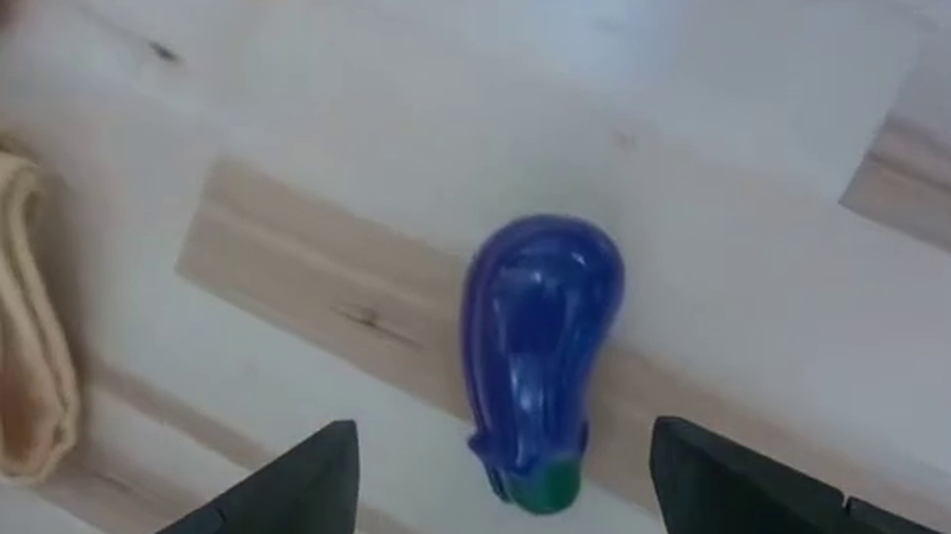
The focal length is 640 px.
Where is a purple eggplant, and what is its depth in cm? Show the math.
Position in the image: (540, 349)
Edge pixels: (498, 495), (559, 217)
Span in pixels = sqrt((559 - 498)**2 + (495 - 217)**2) = 285 px
True span ~ 6.9 cm
Depth = focal length * true span / span in pixels = 640 * 6.9 / 285 = 15.5 cm
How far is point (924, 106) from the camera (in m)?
0.14
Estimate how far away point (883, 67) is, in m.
0.14
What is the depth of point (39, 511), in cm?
20.4
